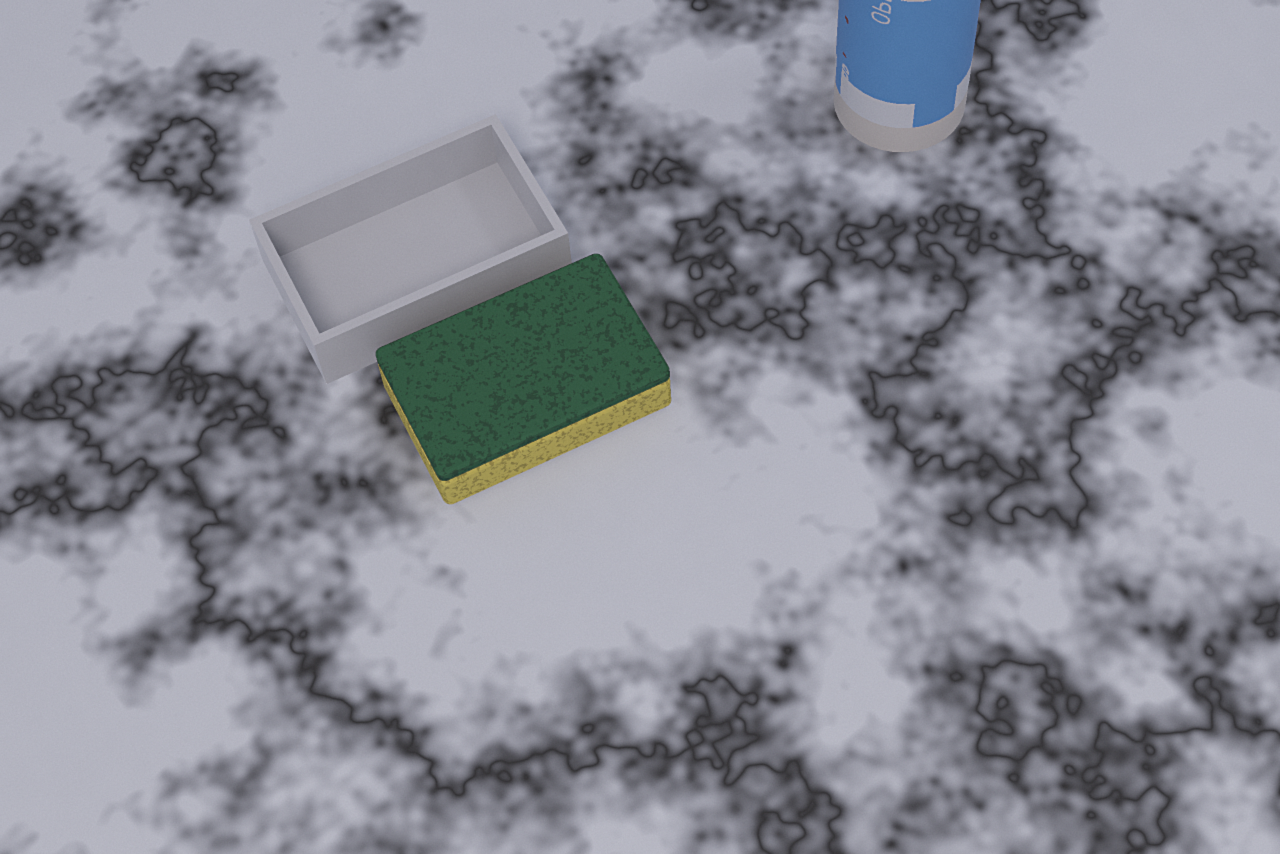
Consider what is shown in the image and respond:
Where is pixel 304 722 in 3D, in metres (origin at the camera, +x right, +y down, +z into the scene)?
(-0.111, 0.098, 0.725)

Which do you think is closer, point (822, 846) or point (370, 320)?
point (822, 846)

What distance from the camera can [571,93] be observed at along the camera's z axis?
2.789 feet

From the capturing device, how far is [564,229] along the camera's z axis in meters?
0.786

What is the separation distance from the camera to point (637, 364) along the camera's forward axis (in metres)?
0.760

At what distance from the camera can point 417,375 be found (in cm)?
76.1

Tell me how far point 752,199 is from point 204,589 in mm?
248

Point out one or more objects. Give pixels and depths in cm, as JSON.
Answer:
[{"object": "tray", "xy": [409, 244], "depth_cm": 81.4}]

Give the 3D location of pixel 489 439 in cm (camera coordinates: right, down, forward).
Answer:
(-5.1, 0.4, 74.7)

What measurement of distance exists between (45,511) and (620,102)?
0.873ft

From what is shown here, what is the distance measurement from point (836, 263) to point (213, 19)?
10.76 inches

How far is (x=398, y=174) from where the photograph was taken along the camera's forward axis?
809 millimetres

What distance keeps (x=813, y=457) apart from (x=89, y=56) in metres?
0.337

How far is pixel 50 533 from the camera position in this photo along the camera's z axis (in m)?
0.764

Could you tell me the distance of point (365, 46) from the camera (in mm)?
866

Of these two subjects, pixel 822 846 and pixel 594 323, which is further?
pixel 594 323

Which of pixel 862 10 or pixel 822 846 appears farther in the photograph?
pixel 862 10

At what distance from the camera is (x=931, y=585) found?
740 mm
